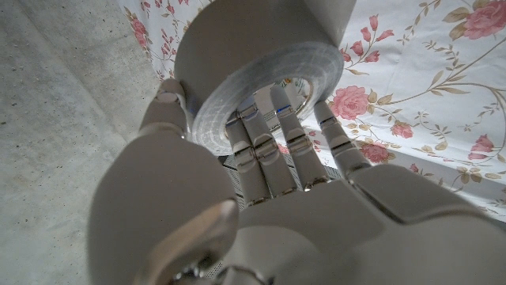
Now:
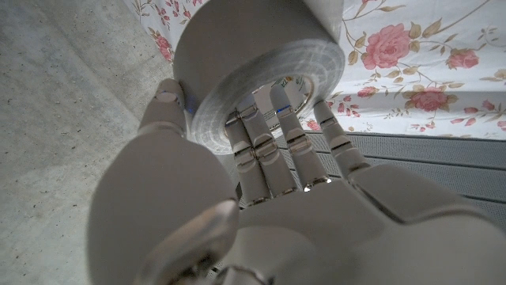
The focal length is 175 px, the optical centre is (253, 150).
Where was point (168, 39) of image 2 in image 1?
[145, 26]
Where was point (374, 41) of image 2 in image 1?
[340, 94]
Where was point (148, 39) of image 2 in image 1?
[122, 16]
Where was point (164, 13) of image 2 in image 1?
[145, 0]
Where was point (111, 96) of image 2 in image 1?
[66, 70]
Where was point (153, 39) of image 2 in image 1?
[128, 20]
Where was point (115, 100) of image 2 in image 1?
[69, 76]
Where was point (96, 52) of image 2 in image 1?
[51, 16]
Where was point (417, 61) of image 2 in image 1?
[371, 121]
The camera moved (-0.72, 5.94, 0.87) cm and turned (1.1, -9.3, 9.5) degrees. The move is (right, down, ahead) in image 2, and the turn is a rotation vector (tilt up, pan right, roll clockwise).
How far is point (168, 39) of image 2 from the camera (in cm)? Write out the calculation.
Same point in image 1: (145, 26)
Lens distortion: small, but non-square pixels can throw off triangulation
Depth ≈ 63.0 cm
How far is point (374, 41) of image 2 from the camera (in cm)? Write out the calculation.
Same point in image 1: (340, 94)
Lens distortion: small, but non-square pixels can throw off triangulation
Depth ≈ 36.2 cm
